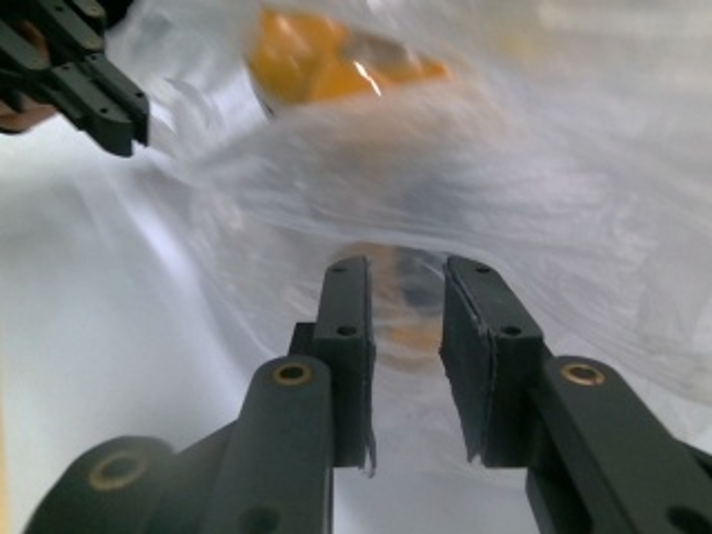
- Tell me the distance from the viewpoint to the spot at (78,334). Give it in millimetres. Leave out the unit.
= 262
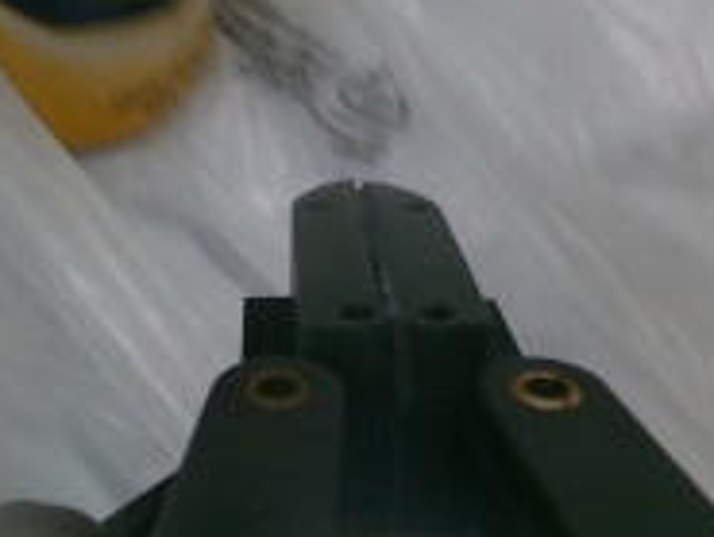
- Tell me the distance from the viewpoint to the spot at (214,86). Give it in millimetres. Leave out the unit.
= 168
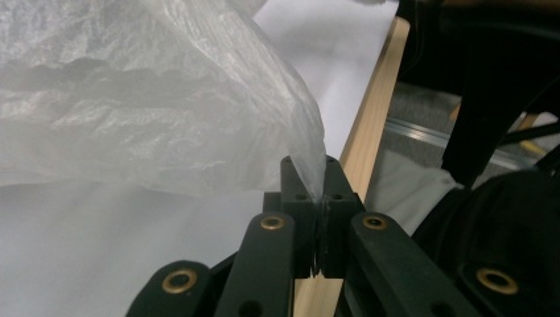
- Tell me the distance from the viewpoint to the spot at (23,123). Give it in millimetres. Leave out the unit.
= 153
